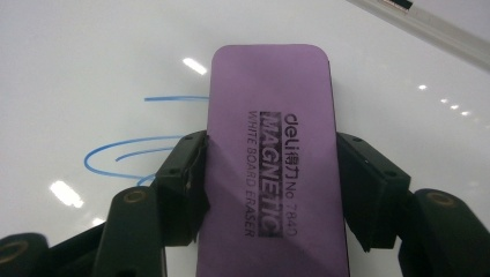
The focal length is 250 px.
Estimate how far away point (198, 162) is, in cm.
7.7
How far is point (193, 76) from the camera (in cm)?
13.8
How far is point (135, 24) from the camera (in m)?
0.150
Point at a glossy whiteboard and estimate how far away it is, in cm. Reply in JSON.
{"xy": [104, 95], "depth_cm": 13.6}
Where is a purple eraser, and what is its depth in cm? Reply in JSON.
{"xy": [273, 233], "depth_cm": 7.8}
